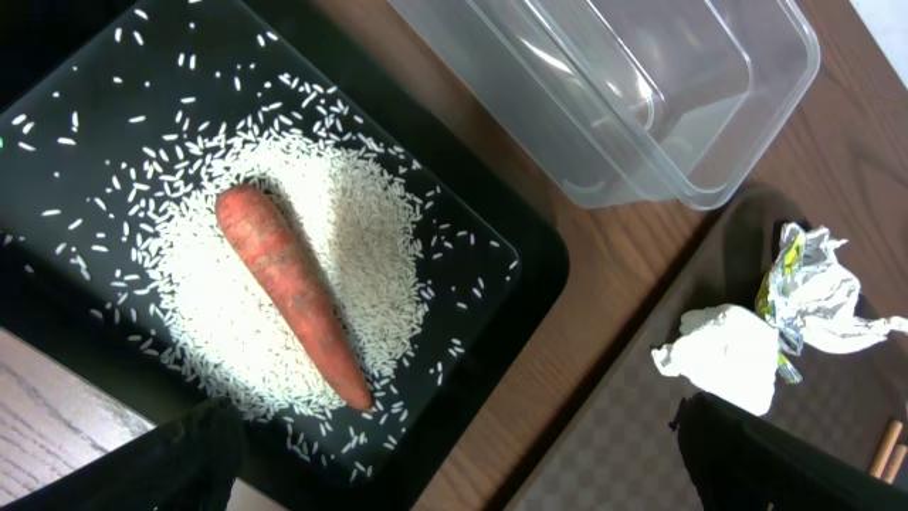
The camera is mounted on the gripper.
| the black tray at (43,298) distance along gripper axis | 10.7 cm |
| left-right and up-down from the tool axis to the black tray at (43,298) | Left by 18.8 cm; down by 3.6 cm |
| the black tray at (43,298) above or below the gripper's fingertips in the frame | Above |
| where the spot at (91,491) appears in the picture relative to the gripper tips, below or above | Below |
